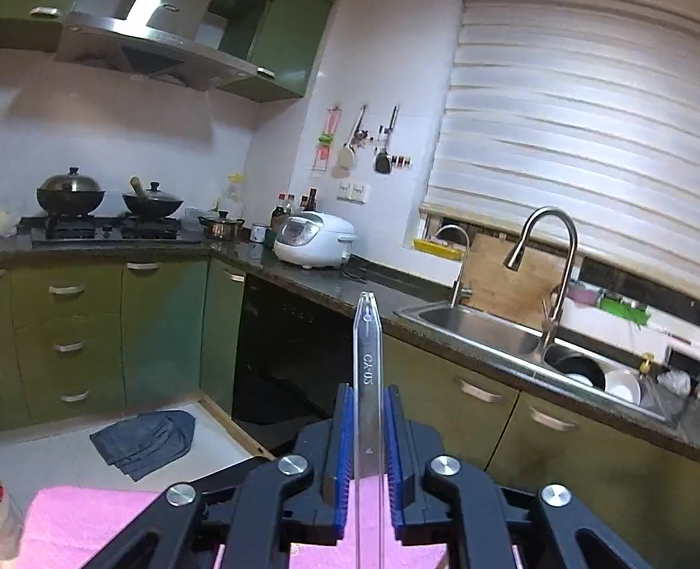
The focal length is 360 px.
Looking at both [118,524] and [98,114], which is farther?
[98,114]

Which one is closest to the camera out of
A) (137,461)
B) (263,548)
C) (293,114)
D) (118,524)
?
(263,548)

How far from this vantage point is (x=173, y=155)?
1.68 meters

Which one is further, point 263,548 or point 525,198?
point 525,198

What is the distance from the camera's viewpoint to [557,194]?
3.897ft

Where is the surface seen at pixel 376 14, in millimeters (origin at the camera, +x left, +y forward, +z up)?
(-127, 1576, 1514)

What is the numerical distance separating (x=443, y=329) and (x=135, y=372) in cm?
125.2

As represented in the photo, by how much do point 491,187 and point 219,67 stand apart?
129.9cm

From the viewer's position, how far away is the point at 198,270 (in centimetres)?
143.6

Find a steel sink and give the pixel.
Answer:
(486, 328)

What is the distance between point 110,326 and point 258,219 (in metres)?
1.02

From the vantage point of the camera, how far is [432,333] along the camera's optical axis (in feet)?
2.88

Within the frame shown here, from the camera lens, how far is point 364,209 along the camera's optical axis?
1653mm

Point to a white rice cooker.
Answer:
(314,238)

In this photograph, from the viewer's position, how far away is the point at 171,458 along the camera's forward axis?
46.94 inches

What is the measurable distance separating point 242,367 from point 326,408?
0.45m

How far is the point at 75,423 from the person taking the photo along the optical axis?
1086 mm

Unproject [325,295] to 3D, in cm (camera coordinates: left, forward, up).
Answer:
(7.2, 105.6, -3.3)

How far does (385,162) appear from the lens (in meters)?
1.58

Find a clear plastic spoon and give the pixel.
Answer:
(369, 393)
